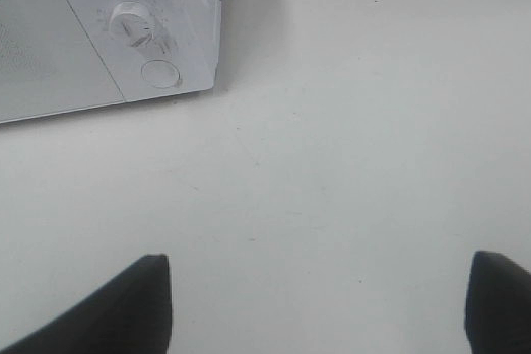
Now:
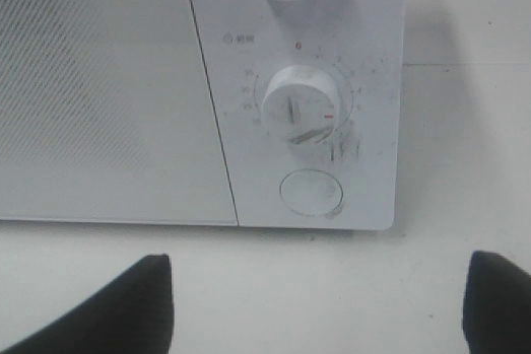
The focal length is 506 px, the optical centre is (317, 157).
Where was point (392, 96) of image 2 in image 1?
[182, 11]
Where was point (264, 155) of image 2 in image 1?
[124, 56]
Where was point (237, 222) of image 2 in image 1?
[124, 100]
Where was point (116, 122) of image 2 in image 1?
[32, 51]
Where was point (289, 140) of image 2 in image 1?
[131, 45]
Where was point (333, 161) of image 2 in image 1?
[165, 53]
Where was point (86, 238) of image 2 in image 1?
[36, 127]
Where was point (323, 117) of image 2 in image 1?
[143, 29]
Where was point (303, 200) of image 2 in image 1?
[157, 79]
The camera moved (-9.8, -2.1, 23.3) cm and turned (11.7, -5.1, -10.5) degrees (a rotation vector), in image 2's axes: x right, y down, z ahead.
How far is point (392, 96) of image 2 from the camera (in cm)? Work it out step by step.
In image 1: (182, 11)
Lens distortion: small
Corrected for the turn = (182, 11) rotated by (-11.7, 5.1, 10.5) degrees = (251, 103)
Shift in x = 251 - 392 = -141 px
Pixels from centre = 251 - 317 = -66 px
Depth = (focal length * move right - pixels from centre * move ahead) / shift = (506 * (-9.8) - (-66) * 23.3) / (-141) = (-4958.8 - (-1537.8)) / (-141) = -3421 / (-141) = 24.3 cm
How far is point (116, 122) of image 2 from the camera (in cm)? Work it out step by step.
In image 1: (32, 51)
Lens distortion: small
Corrected for the turn = (32, 51) rotated by (-11.7, 5.1, 10.5) degrees = (109, 115)
Shift in x = 109 - 116 = -7 px, too small to triangulate
Depth by eye ≈ 27.3 cm
